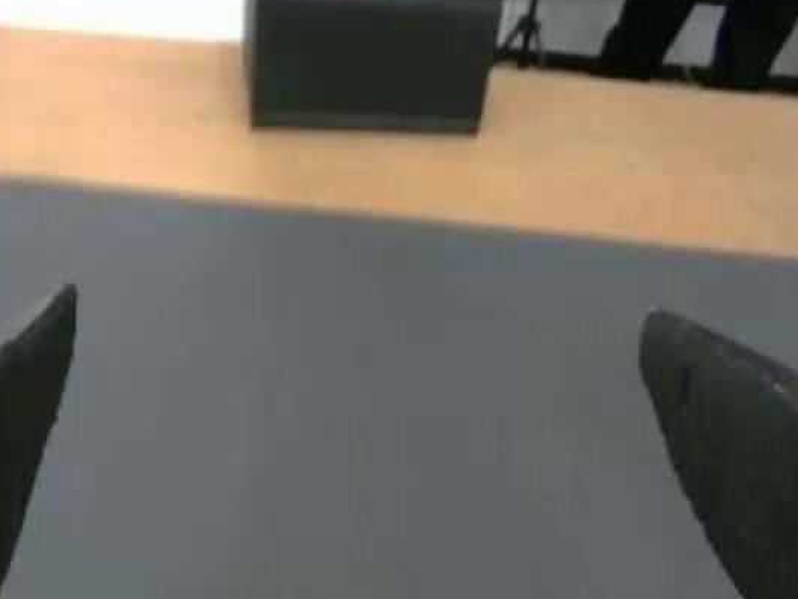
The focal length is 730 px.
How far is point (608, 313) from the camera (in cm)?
47.4
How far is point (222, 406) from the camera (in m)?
0.39
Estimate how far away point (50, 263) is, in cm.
45.8
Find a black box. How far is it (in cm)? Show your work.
Pixel: (368, 35)
Endpoints: (244, 27), (495, 34)
Apparent size = sqrt((495 - 244)**2 + (34 - 27)**2) = 251 px
Physical size ~ 20.6 cm
Distance from the camera = focal length * physical size / apparent size = 730 * 20.6 / 251 = 59.9 cm
